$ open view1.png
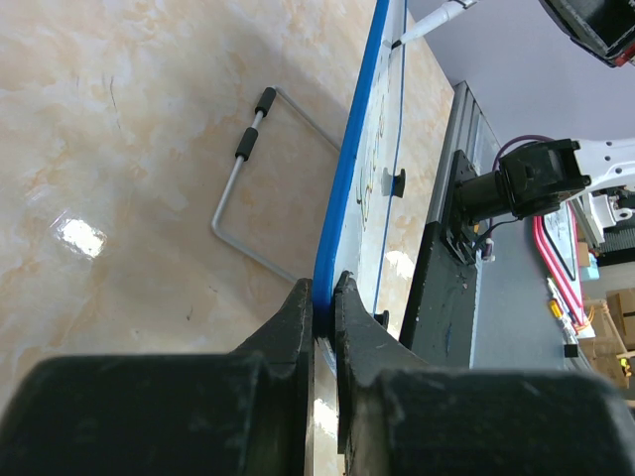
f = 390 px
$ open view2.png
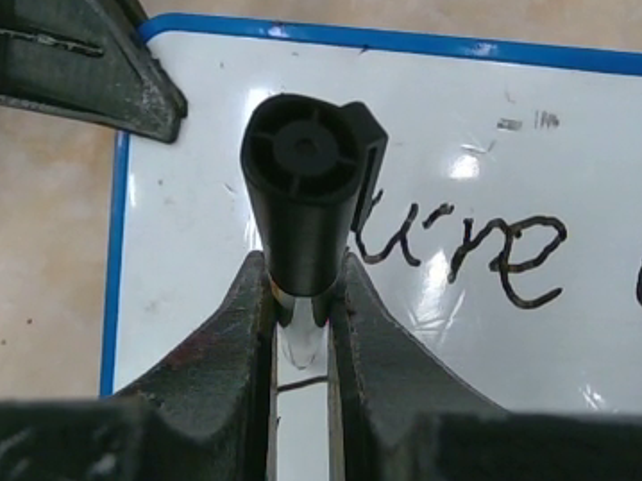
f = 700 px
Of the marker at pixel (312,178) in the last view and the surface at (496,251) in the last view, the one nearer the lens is the marker at pixel (312,178) in the last view.
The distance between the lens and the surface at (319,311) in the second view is 12 centimetres.
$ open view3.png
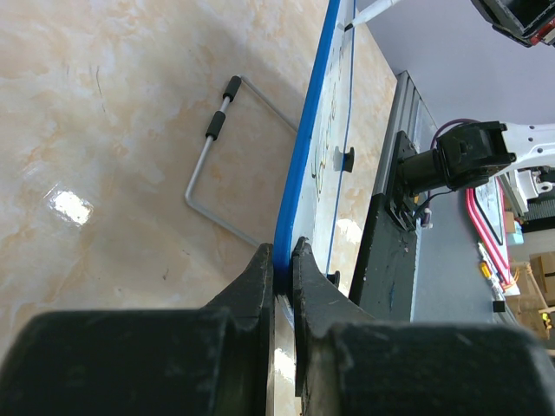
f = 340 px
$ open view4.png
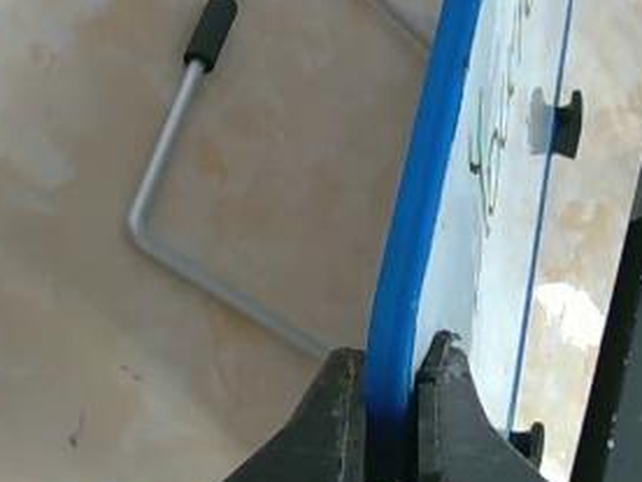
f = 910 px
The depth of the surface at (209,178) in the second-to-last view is 27 centimetres.
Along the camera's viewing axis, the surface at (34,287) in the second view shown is 36 centimetres out.
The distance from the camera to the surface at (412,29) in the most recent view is 37 centimetres.
